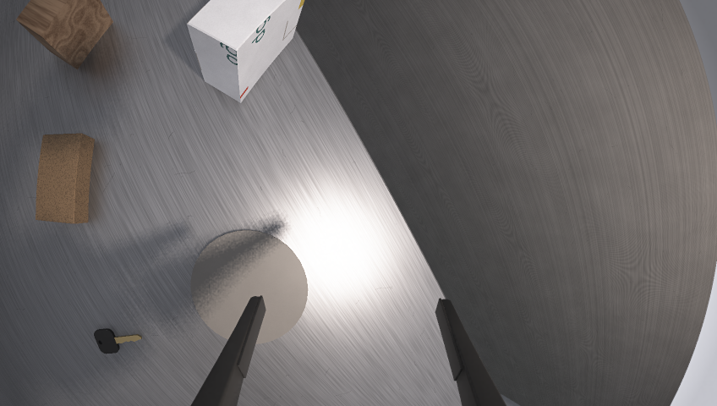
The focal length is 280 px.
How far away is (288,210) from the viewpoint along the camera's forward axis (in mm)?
218

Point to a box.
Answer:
[241, 40]

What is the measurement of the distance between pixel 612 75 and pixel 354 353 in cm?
41.2

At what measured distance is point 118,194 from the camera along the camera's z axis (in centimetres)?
16.8

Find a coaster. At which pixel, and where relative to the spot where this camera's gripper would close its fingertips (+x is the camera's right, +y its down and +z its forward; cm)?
(245, 277), offset (-8.4, 1.7, 9.7)

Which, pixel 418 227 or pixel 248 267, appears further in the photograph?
pixel 418 227

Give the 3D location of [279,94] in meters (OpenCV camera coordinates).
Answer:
(-0.065, -0.089, 0.216)

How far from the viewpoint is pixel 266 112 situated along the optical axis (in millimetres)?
212

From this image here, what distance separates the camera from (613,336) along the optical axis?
0.355 meters

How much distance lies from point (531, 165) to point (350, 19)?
1.615 ft

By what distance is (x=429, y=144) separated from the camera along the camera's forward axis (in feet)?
1.965

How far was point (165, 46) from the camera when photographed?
0.178 m

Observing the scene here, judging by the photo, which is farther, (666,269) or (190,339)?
(666,269)

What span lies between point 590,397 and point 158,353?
3.113 ft

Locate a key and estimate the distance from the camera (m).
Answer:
[112,340], 0.155 m

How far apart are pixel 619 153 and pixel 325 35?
0.716 m

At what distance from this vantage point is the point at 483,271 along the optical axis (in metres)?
0.676

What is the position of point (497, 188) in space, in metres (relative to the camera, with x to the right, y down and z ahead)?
(0.262, -0.028, 0.490)

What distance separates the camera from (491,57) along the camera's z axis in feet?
1.140

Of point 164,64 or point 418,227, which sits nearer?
point 164,64
